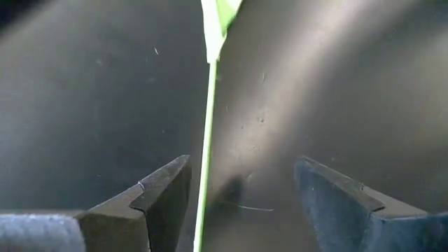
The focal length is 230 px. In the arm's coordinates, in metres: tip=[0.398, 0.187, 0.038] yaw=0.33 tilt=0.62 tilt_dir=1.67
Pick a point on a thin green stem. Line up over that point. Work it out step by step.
Thin green stem: pixel (205, 161)
Going straight down, the gripper lands at: (230, 172)
Gap right in the image ≈ -0.018 m
Gap up in the image ≈ 0.007 m
Image right, in the arm's axes = (cos(yaw), sin(yaw)) = (cos(0.33), sin(0.33)) = (0.946, 0.324)
Image up, in the arm's axes = (-sin(yaw), cos(yaw)) = (-0.324, 0.946)
Move = gap right · image right + gap up · image up = -0.018 · (0.946, 0.324) + 0.007 · (-0.324, 0.946) = (-0.019, 0.001) m
Goal = tip + move = (0.398, 0.187) + (-0.019, 0.001) = (0.379, 0.188) m
Length of the move = √((-0.019)² + 0.001²) = 0.019 m
Lined up before moving (within 0.02 m)? 0.019 < 0.02, so yes
